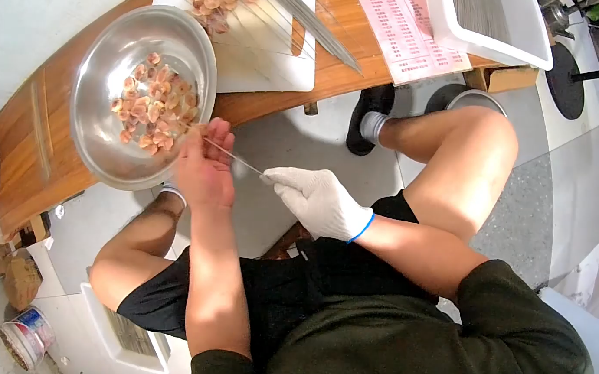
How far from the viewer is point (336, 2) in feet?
1.471

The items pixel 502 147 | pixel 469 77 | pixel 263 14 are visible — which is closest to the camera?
pixel 502 147

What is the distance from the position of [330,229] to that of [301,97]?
0.262m

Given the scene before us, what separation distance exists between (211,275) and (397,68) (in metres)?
0.486

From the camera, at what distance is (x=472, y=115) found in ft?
1.136

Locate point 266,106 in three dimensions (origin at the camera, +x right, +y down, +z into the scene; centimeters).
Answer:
(-6.2, -15.1, 48.3)

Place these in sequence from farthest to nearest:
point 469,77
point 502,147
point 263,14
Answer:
1. point 469,77
2. point 263,14
3. point 502,147

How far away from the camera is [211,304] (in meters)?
0.305

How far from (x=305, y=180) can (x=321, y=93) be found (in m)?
0.213

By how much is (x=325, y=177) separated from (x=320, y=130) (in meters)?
0.456

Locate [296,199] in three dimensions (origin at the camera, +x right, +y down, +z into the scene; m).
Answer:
(-0.003, 0.016, 0.347)

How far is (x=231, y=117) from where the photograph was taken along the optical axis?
49.1 centimetres

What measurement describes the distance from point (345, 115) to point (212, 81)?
0.484 m

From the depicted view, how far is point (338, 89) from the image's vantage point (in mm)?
470

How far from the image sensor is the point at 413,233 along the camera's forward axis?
13.13 inches

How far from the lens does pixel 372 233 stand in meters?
0.344

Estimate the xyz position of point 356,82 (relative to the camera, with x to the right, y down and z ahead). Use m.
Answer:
(0.106, -0.195, 0.465)

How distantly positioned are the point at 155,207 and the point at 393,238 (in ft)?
1.657

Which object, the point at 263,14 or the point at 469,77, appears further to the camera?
the point at 469,77

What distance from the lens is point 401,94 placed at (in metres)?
0.749

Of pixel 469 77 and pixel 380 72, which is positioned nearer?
pixel 380 72

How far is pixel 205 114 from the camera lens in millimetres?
381
